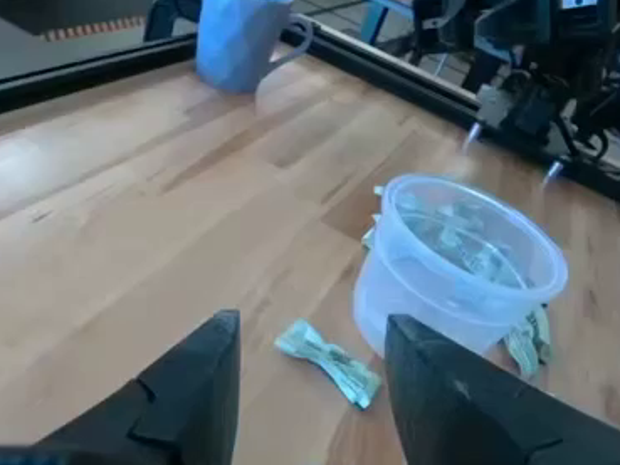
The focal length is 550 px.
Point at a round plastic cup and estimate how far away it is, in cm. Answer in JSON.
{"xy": [432, 266], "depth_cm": 28.8}
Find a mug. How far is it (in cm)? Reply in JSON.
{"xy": [246, 17], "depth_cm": 51.7}
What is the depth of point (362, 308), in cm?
33.9
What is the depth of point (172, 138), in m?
0.46
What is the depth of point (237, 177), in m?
0.44
